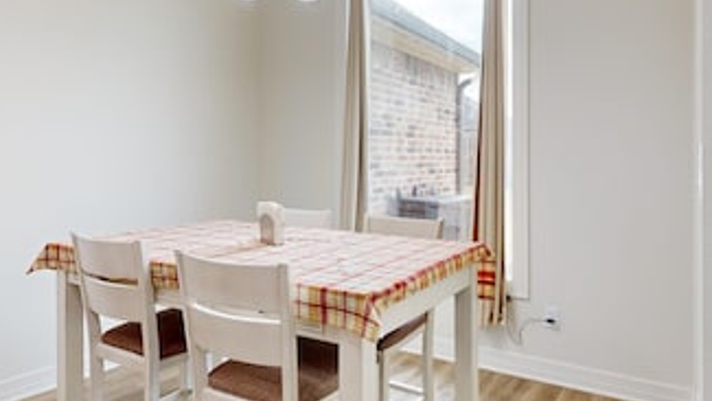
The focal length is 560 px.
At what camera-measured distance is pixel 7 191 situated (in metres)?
2.68

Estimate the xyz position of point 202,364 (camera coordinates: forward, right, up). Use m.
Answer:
(1.58, -0.43, -0.47)

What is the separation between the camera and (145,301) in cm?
176

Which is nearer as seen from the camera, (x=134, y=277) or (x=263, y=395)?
(x=263, y=395)

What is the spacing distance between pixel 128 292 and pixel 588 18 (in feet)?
7.76

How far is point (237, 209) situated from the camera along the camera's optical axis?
3.85 meters

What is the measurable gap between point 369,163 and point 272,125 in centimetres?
84

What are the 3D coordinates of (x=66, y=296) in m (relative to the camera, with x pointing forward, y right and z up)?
(2.11, -1.08, -0.37)

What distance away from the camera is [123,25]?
10.4 ft

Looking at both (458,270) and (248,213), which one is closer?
(458,270)

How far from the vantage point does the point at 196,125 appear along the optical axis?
357 cm

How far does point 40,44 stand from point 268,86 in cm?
148

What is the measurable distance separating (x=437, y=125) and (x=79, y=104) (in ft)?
6.42

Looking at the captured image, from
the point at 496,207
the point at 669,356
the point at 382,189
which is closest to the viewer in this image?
the point at 669,356

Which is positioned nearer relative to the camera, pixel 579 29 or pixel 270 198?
pixel 579 29

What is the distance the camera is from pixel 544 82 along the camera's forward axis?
2.85 metres

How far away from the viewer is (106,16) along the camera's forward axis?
10.1 ft

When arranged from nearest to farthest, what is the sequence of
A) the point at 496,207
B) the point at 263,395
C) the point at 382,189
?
1. the point at 263,395
2. the point at 496,207
3. the point at 382,189

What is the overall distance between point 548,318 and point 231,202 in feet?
7.06

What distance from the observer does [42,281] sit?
9.23 feet

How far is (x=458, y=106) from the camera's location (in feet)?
10.8

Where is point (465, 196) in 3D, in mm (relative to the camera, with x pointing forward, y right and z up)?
(3288, 649, 18)

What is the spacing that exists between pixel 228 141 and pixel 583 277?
2.36 meters
